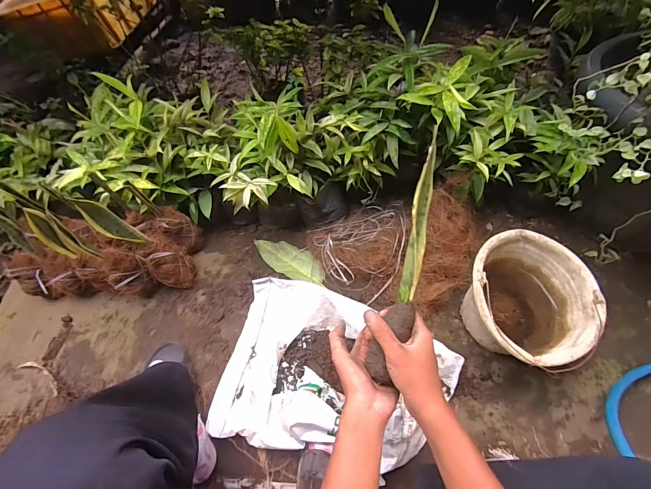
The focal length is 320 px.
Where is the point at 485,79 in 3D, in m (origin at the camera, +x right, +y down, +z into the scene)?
(0.343, -0.351, 0.692)

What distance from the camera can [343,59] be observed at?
0.728m

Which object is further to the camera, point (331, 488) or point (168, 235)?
point (168, 235)

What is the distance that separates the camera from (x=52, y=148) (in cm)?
82.4

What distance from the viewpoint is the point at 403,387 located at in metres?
0.379

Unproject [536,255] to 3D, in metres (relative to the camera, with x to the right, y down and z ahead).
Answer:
(0.442, 0.024, 0.678)

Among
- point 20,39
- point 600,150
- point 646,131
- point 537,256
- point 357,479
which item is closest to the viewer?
point 357,479

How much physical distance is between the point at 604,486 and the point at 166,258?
2.544 feet

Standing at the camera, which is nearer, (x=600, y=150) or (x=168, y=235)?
(x=600, y=150)

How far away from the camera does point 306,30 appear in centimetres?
83.4

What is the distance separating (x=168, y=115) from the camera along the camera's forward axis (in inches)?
28.22

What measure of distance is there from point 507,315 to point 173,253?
0.745 metres

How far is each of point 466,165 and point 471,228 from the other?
0.471 ft

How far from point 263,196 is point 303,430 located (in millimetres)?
436

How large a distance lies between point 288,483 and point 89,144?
835 millimetres

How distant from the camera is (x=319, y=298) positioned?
720 mm

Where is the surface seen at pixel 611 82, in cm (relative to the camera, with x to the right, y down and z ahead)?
(48.9, -27.7, 55.3)

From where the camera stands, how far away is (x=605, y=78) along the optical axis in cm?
56.1

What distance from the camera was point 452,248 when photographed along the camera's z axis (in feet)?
2.381

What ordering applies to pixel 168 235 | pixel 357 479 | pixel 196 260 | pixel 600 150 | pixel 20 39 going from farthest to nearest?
pixel 20 39
pixel 196 260
pixel 168 235
pixel 600 150
pixel 357 479

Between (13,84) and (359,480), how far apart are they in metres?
1.681

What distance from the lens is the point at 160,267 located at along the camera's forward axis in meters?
0.711
